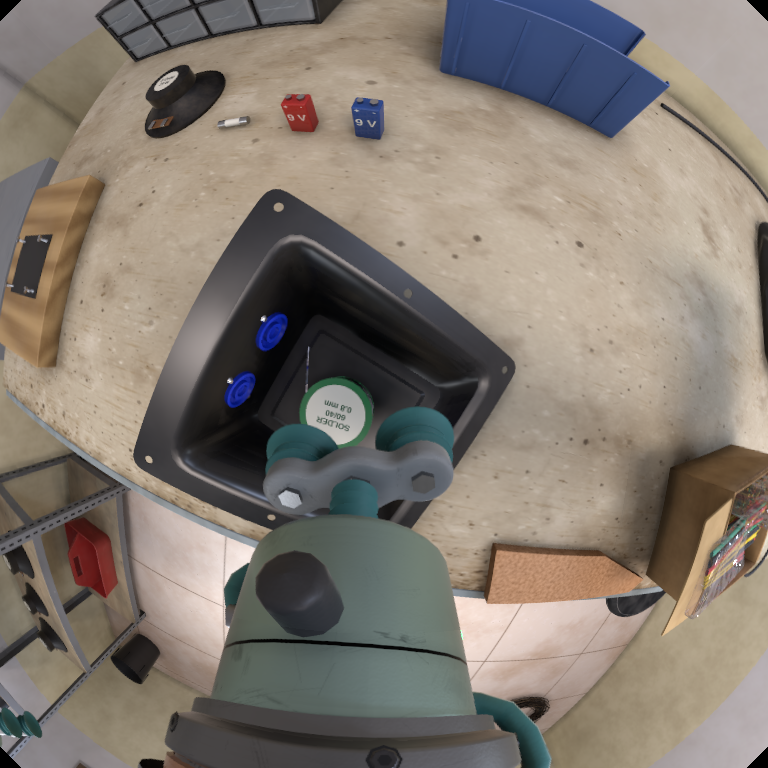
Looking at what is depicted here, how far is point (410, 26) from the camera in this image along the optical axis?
23.4cm

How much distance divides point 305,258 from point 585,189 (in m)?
0.299

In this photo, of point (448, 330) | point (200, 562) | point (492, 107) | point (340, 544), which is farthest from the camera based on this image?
point (200, 562)

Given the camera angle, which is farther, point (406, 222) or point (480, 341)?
point (406, 222)

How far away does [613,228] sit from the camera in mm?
248

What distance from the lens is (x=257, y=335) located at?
7.84 inches

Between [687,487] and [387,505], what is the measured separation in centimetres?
33.7

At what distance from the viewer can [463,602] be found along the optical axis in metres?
1.022

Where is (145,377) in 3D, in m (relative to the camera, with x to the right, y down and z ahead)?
(-0.247, -0.007, 0.265)

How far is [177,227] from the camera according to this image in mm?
256

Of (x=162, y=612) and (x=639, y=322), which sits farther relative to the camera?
(x=162, y=612)

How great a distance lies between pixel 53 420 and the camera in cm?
27.3

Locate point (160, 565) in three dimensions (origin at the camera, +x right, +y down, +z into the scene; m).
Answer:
(-1.032, 0.838, 1.046)

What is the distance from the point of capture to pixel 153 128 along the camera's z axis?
0.765 ft

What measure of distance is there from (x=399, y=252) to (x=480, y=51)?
25.9cm

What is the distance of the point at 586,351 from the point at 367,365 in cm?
20.4

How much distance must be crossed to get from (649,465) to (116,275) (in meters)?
0.641

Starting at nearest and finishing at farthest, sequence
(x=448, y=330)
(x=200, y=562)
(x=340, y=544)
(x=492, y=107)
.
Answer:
(x=340, y=544), (x=448, y=330), (x=492, y=107), (x=200, y=562)

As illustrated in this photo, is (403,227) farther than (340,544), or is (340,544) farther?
(403,227)

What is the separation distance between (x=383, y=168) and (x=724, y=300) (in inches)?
18.84

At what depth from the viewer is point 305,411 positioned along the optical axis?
0.750 feet

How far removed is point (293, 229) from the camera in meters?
0.170

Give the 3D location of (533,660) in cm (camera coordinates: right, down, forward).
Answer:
(75.1, 138.8, 104.2)
